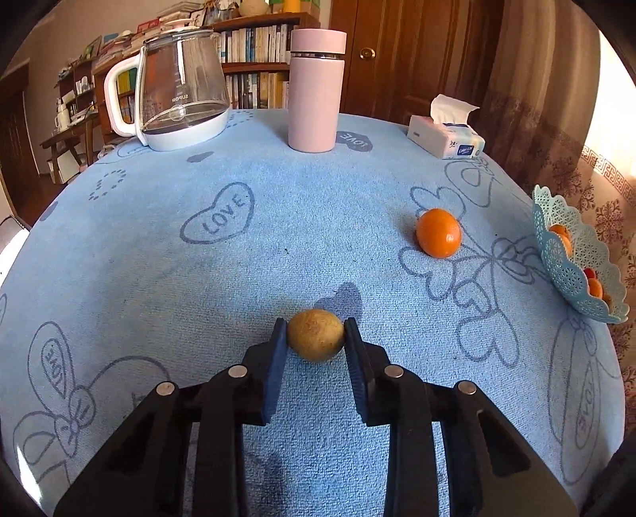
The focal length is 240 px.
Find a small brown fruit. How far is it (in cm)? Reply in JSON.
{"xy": [316, 335], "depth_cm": 10.7}
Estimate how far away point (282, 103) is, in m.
0.96
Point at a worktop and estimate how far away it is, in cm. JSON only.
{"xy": [159, 259], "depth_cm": 15.6}
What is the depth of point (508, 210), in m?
0.26
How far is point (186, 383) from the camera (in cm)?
10.4
